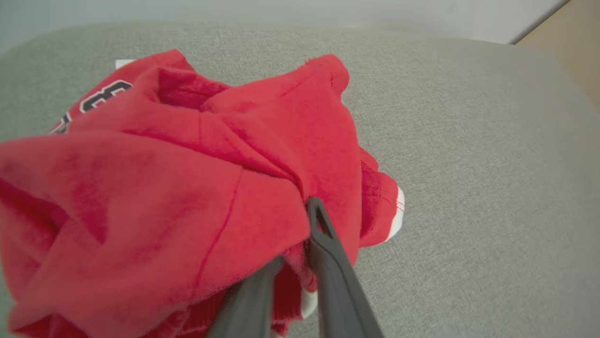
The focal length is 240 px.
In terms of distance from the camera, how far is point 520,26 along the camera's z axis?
603mm

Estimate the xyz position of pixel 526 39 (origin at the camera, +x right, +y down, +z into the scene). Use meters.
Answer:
(0.649, -0.373, 0.658)

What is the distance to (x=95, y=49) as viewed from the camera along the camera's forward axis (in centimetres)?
17.6

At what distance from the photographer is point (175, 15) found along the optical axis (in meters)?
0.384

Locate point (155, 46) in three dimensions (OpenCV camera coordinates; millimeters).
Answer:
(-116, -98, 189)

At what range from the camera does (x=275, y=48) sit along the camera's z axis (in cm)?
21.8

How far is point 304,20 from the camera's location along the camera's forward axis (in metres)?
0.467

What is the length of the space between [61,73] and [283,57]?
0.167 meters

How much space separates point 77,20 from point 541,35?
1081mm

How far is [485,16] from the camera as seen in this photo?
554 mm

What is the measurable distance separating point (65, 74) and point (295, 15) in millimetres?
398

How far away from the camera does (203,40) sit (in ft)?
0.660

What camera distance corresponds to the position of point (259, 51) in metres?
0.211
